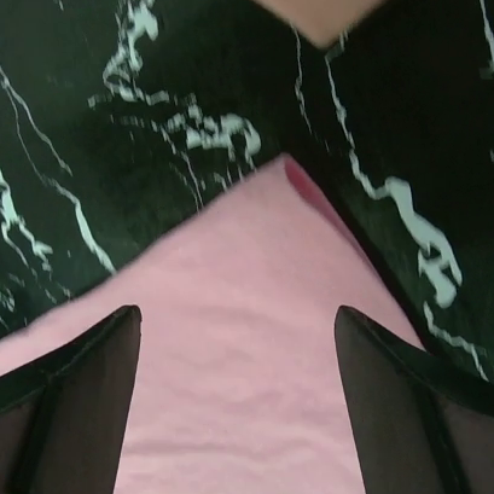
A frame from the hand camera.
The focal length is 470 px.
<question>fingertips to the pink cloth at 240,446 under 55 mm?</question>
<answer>nope</answer>
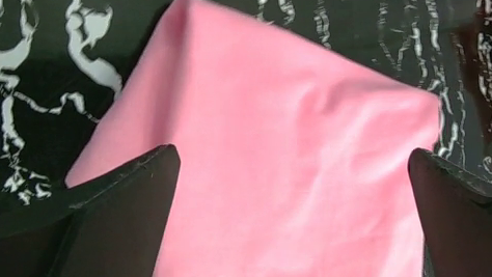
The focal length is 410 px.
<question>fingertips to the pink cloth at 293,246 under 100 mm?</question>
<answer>nope</answer>
